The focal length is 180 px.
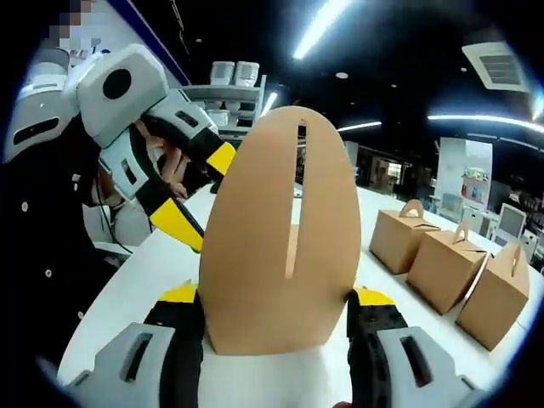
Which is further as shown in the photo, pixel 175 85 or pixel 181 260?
pixel 175 85

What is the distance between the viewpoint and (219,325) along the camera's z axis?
86 mm

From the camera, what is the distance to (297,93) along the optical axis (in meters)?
3.643

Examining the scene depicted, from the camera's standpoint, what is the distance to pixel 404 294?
0.591 ft

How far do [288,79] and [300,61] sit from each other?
0.760 metres

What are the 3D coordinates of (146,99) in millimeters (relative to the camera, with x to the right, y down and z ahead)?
(-108, -89, 100)

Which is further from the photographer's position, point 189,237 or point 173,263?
point 173,263

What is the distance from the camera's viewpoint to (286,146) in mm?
79

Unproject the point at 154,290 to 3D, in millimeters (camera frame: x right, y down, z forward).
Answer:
(-143, 100, 157)

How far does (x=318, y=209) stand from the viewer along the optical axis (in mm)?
85

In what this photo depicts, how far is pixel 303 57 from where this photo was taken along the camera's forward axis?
213.8 cm

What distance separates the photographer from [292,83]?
125.28 inches

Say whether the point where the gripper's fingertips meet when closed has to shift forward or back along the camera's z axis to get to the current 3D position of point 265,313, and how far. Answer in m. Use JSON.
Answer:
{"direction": "back", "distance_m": 0.040}

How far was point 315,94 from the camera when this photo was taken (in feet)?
11.707

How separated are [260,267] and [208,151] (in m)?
0.085

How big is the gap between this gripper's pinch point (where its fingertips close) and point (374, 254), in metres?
0.248

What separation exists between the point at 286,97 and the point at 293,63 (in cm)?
161.4

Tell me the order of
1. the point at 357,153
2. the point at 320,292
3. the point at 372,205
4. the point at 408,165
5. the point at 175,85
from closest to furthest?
the point at 320,292 → the point at 372,205 → the point at 175,85 → the point at 408,165 → the point at 357,153

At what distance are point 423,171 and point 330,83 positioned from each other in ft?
11.232

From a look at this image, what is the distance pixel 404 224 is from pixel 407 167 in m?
5.379

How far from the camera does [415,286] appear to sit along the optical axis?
7.35 inches

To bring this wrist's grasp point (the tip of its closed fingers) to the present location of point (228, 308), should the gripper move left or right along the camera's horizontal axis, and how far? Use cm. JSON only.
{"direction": "left", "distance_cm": 3.7}

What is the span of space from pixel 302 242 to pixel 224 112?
2.441 meters

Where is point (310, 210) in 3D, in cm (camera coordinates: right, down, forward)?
(1.6, 0.2, 8.4)

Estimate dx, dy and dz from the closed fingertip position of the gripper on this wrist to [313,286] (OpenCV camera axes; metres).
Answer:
(0.009, -0.011, -0.038)

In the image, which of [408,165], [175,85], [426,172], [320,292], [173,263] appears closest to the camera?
[320,292]

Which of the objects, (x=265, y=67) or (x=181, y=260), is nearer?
(x=181, y=260)
